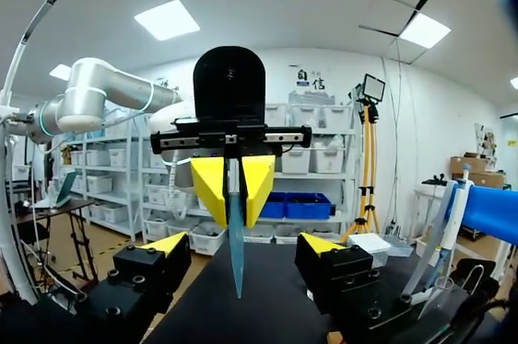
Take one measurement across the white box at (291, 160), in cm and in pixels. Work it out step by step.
Real size: about 24.8 cm
Edge pixels: (281, 160), (309, 160)
Size in the image = 309 - 281 = 28 px
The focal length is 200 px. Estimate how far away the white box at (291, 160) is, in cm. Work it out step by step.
Depth = focal length * real size / size in the image = 200 * 24.8 / 28 = 177.1 cm
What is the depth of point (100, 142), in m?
2.54
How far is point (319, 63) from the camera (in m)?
2.18
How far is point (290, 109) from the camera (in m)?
1.80
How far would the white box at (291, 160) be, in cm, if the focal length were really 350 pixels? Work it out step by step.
Depth = focal length * real size / size in the image = 350 * 24.8 / 28 = 310.0 cm
